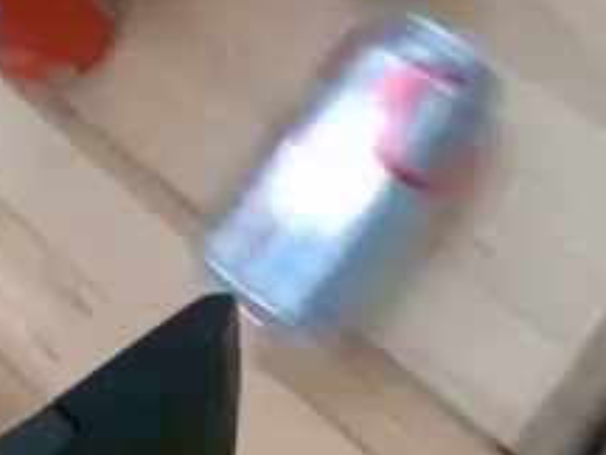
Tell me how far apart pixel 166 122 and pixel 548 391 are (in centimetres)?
20.0

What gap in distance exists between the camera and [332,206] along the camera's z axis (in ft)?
1.032

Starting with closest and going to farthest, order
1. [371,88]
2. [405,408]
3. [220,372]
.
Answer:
[220,372] → [371,88] → [405,408]

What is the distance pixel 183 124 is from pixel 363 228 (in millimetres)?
128

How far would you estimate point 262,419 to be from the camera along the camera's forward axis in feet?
1.346

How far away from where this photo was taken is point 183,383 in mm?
82

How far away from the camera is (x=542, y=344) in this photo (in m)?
0.343

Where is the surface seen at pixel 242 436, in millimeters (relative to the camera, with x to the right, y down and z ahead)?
(-25, 92, 411)

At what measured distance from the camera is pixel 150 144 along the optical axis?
0.412 m

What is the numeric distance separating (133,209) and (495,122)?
0.183m

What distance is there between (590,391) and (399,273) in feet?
0.306

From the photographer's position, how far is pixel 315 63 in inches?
15.71

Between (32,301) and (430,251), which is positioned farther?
(32,301)

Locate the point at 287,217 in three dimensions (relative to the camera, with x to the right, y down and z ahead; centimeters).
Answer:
(-0.4, -0.4, 31.9)

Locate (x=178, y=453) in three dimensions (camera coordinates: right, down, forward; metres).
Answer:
(-0.010, 0.019, 0.081)

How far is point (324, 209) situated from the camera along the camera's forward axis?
1.034ft

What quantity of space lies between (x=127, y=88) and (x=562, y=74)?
7.66 inches

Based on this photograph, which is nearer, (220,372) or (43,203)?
(220,372)

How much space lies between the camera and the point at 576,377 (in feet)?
1.154

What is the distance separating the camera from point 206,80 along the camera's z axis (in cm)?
41.1

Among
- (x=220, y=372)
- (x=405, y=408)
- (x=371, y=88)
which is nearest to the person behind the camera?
(x=220, y=372)
